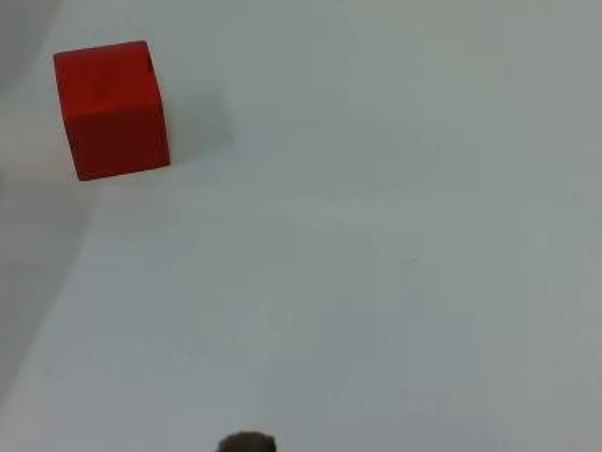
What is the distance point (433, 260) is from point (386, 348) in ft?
0.192

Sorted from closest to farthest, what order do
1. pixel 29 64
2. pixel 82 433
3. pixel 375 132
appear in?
pixel 82 433 → pixel 375 132 → pixel 29 64

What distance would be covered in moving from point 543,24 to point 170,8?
0.232 metres

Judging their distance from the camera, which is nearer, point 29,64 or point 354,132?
point 354,132

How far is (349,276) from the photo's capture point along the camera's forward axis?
0.477m

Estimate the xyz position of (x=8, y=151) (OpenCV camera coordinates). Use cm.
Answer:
(-15.8, -4.0, 53.4)

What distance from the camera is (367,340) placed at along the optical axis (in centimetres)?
45.3

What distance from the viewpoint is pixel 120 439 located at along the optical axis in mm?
421

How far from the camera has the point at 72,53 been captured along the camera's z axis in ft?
1.689

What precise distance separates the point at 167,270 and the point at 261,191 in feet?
0.226

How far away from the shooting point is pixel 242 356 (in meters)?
0.448

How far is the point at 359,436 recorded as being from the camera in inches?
16.55

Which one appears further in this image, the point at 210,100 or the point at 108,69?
the point at 210,100

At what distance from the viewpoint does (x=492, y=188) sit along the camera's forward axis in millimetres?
515

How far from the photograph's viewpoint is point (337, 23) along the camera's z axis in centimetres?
60.6

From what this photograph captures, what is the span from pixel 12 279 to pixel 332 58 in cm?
22.9

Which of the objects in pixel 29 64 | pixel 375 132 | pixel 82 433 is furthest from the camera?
pixel 29 64

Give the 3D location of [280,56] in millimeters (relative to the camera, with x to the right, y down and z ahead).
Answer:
(-12, -101, 585)

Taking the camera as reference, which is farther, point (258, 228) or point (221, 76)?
point (221, 76)

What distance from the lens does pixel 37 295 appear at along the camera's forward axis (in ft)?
1.547

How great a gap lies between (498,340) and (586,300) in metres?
0.051

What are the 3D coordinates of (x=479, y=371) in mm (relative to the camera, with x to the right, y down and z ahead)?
(81, 66, 441)

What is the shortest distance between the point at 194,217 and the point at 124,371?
0.096 m
